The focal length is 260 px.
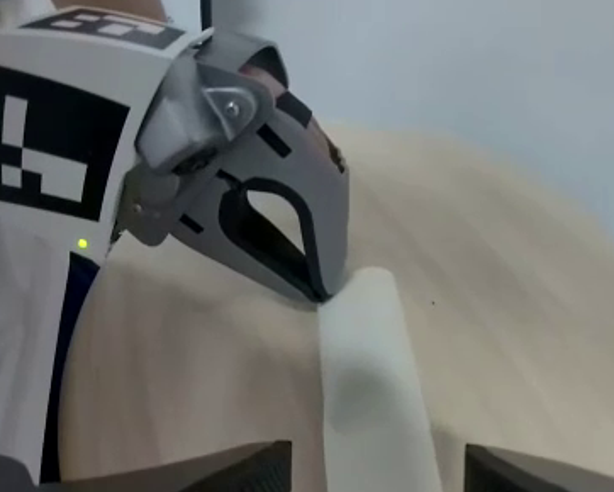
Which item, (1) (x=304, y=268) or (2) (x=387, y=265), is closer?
(1) (x=304, y=268)

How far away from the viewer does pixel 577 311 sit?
0.186 metres

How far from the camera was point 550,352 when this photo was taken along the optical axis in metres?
0.153

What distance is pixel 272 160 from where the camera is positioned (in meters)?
0.117

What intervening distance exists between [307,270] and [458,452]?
0.519 ft

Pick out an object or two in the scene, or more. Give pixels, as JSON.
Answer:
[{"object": "white glasses case", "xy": [368, 397]}]

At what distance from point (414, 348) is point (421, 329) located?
18 mm

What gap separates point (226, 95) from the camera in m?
0.091

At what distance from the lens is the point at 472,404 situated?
0.130 m

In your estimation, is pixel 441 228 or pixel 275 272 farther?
pixel 441 228

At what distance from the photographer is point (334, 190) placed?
0.419 feet

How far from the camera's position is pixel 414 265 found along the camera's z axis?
22.4 centimetres

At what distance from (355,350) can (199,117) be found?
143 millimetres

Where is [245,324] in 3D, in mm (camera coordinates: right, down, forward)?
(-47, 55, 183)

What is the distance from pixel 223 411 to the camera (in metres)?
0.139

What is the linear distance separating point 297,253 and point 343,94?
977mm

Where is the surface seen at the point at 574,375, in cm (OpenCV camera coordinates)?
(24.4, 10.6, 13.3)

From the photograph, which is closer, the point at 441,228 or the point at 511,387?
the point at 511,387
